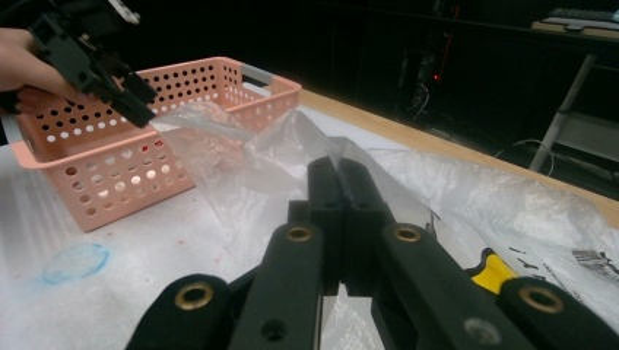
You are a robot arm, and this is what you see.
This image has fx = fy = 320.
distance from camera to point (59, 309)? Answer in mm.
234 millimeters
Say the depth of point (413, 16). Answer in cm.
104.4 centimeters
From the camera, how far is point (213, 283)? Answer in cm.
5.8 centimeters
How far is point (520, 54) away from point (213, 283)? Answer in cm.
181.9 centimeters
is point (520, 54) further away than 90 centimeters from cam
yes
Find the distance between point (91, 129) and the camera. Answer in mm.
440 millimeters
